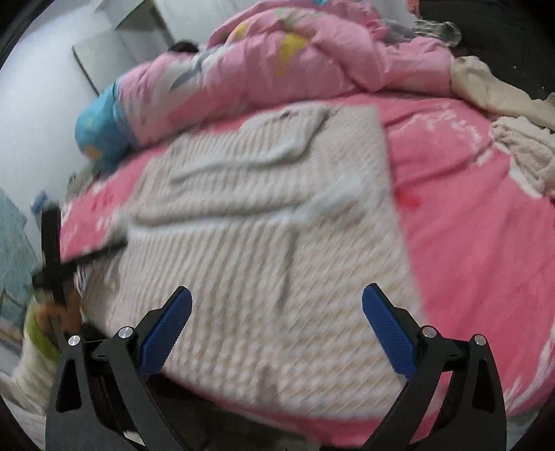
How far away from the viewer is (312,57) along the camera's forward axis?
1.216 ft

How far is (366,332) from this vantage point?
0.401 ft

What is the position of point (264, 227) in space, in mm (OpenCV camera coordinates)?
(-11, -2, 209)

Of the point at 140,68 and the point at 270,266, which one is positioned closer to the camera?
the point at 270,266

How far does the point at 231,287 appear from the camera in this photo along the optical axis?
188 millimetres

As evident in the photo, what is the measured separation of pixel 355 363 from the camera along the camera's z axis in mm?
115

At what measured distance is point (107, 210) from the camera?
453 millimetres

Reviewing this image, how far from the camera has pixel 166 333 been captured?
7.7 cm

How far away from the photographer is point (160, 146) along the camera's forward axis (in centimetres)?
62.2

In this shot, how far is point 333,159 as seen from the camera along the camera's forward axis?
0.740 feet

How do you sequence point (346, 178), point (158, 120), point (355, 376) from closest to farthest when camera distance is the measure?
point (355, 376) < point (346, 178) < point (158, 120)

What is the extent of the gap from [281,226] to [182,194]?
152 mm

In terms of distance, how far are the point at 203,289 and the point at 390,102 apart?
0.45 meters

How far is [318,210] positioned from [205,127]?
0.50 metres

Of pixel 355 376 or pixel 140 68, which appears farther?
pixel 140 68

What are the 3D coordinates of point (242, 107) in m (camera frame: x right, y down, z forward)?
(-0.091, -0.333, 0.516)

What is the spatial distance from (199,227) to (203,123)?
49.9cm

